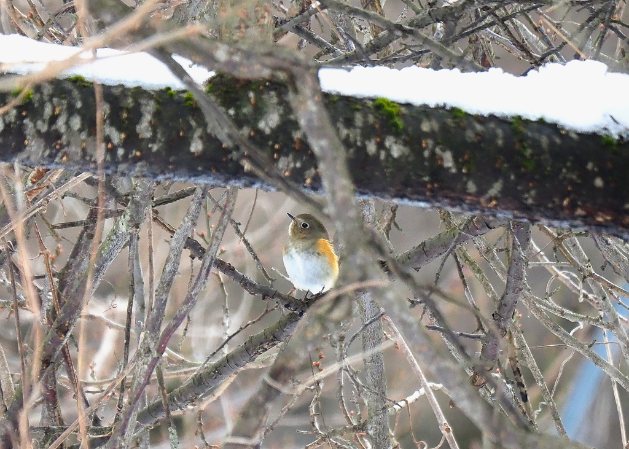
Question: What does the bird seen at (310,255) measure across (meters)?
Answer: Around 0.053 meters

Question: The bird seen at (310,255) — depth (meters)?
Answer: Around 0.870 meters

